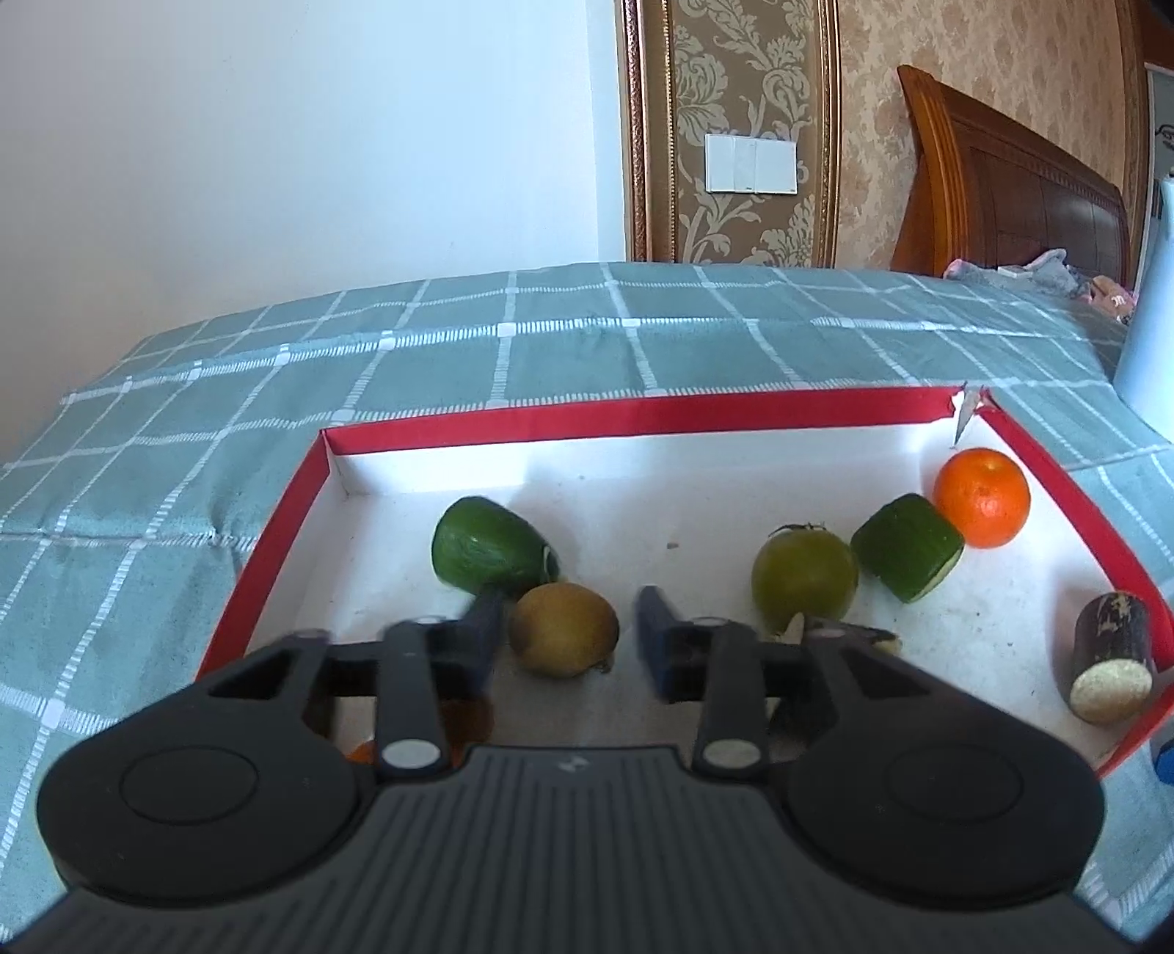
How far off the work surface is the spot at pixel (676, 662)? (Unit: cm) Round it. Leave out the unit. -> 6
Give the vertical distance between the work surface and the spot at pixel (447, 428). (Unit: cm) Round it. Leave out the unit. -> 3
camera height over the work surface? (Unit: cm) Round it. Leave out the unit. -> 14
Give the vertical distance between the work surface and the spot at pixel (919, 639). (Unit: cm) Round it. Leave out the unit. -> 0
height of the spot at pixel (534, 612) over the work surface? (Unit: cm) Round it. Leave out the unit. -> 3
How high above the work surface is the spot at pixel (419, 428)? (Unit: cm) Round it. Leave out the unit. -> 3
